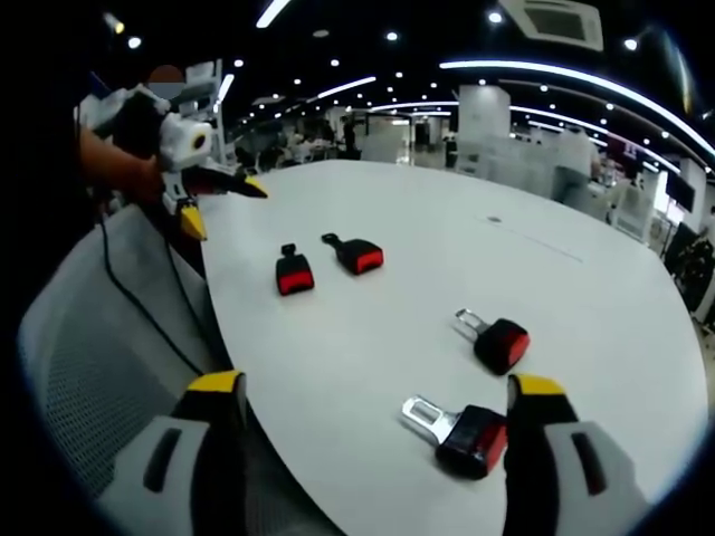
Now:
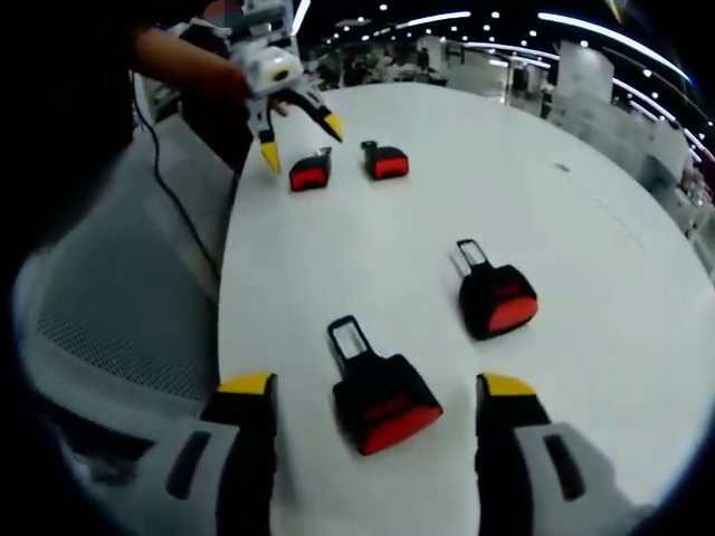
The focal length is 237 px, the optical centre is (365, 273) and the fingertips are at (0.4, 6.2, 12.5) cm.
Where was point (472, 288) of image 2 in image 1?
[485, 343]
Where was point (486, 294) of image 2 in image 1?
[496, 343]
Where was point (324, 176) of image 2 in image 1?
[310, 278]
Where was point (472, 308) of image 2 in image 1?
[490, 357]
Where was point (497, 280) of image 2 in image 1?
[498, 332]
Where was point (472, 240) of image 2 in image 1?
[464, 310]
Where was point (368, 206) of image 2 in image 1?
[360, 298]
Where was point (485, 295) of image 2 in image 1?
[496, 344]
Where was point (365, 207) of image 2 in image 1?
[359, 300]
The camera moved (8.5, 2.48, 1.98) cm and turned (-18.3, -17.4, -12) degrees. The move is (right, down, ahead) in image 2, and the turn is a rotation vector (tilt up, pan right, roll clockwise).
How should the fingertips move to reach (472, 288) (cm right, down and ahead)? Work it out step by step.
Same point in image 1: (485, 343)
Lens distortion: too large to triangulate
Depth ~ 14.9 cm
Right of the camera ~ 7.2 cm
Down from the camera ~ 1.0 cm
Offset = (right, down, depth) - fingertips = (7.2, 1.0, 14.9) - (0.4, 6.2, 12.5) = (6.8, -5.2, 2.4) cm
Between the fingers? no
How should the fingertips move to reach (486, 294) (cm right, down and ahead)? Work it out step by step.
Same point in image 1: (496, 343)
Lens distortion: too large to triangulate
Depth ~ 13.6 cm
Right of the camera ~ 7.7 cm
Down from the camera ~ 1.3 cm
Offset = (right, down, depth) - fingertips = (7.7, 1.3, 13.6) - (0.4, 6.2, 12.5) = (7.3, -4.9, 1.1) cm
Between the fingers? no
